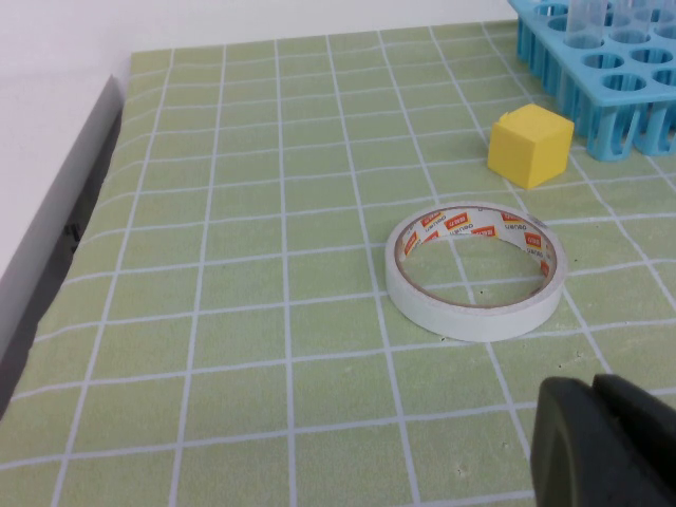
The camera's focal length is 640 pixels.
**Question:** How wide must the gripper open to fit around the yellow cube?
**Answer:** 2.1 inches.

**Question:** How wide must the gripper open to fit around the tape roll?
**Answer:** 3.6 inches.

**Question:** Which one is less deep in the scene, the yellow cube or the tape roll?
**Answer:** The tape roll.

